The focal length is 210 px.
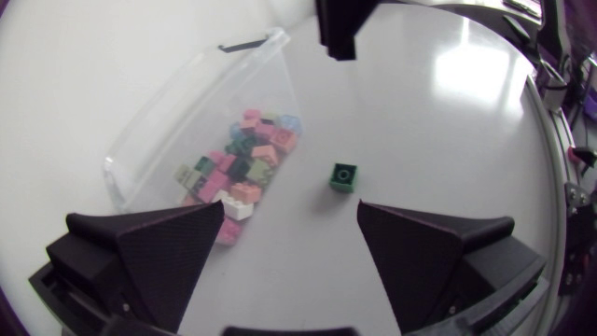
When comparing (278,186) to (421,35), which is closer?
(278,186)

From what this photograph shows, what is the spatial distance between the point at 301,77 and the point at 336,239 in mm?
373

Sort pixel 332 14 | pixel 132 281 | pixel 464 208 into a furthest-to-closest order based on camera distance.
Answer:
1. pixel 464 208
2. pixel 332 14
3. pixel 132 281

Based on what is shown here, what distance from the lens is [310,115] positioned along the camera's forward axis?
1.269ft

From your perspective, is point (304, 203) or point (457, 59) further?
point (457, 59)

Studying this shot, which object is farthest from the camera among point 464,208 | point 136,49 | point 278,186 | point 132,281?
point 136,49

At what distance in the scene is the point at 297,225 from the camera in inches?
10.45

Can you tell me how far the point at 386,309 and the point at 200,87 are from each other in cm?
42.2

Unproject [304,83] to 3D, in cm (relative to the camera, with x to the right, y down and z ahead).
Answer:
(3.3, -15.5, 45.9)

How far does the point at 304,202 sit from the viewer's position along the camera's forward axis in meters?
0.283

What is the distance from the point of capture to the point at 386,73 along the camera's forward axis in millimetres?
388

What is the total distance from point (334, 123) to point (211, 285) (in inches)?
12.70

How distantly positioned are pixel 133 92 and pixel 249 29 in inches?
19.84

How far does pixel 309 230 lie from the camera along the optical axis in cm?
25.6

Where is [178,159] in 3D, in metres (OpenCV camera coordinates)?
(-0.091, 0.006, 0.157)

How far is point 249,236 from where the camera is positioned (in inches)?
10.91

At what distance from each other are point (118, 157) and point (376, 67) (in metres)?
0.514

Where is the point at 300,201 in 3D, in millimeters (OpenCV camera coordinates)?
(15, 67, 286)

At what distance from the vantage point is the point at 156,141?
0.949ft

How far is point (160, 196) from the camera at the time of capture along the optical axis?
0.518 feet

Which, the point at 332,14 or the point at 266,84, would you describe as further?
the point at 266,84

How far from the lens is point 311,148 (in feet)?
1.104

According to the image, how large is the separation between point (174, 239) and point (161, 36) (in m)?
0.640
